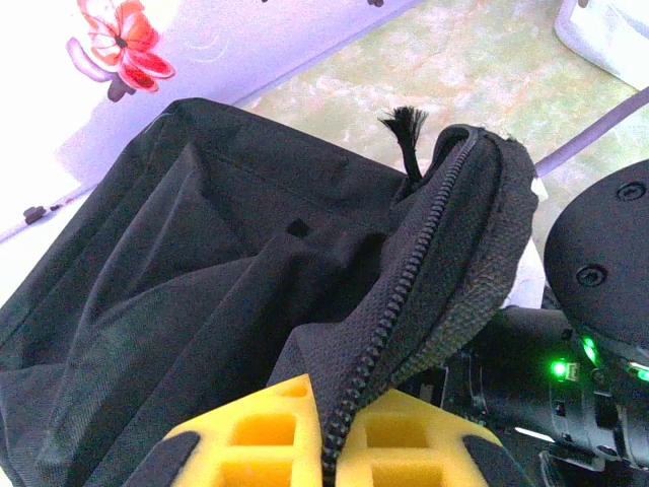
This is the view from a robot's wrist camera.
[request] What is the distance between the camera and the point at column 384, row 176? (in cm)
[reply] 29.8 centimetres.
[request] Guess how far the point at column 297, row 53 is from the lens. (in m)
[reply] 0.476 metres.
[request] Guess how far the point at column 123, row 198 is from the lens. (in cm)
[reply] 33.3 centimetres.
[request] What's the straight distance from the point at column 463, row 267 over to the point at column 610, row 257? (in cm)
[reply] 4.8 centimetres.
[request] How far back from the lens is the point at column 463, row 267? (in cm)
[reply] 7.5 centimetres.
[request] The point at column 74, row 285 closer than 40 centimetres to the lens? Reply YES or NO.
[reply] YES.
